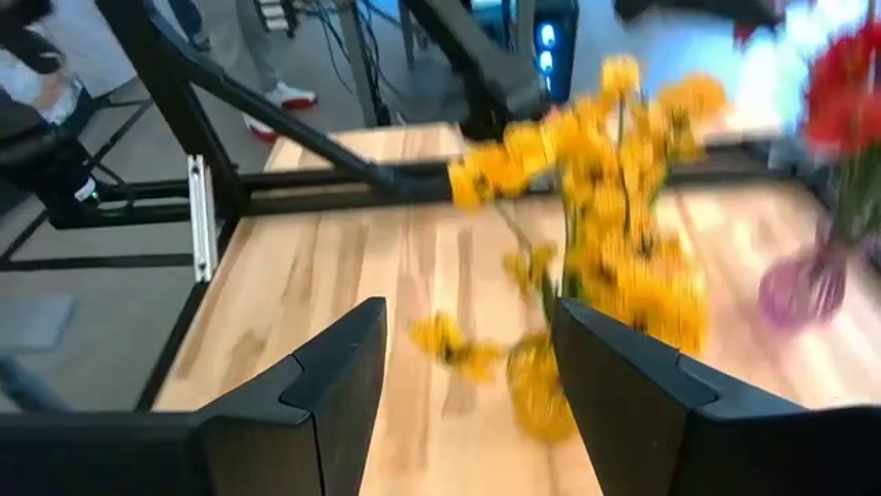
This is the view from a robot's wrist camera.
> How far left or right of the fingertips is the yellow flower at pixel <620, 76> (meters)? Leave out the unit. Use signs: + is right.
0.082
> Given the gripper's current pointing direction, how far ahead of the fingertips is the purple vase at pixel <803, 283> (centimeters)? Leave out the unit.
24.7
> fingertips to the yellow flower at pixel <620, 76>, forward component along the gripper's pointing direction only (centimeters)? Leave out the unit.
14.7
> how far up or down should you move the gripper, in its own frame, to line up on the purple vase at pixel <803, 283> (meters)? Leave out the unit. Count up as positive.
-0.109
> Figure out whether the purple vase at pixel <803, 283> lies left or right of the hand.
right
